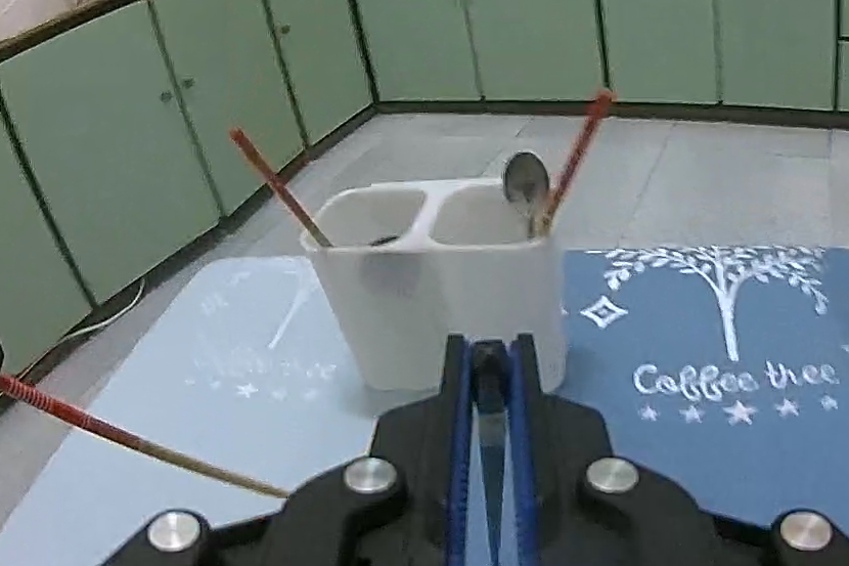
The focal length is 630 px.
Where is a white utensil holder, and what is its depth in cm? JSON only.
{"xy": [460, 264], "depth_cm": 33.5}
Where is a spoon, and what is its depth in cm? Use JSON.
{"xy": [523, 176], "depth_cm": 36.8}
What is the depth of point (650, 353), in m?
0.400
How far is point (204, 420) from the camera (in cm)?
40.4
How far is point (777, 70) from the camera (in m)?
1.694
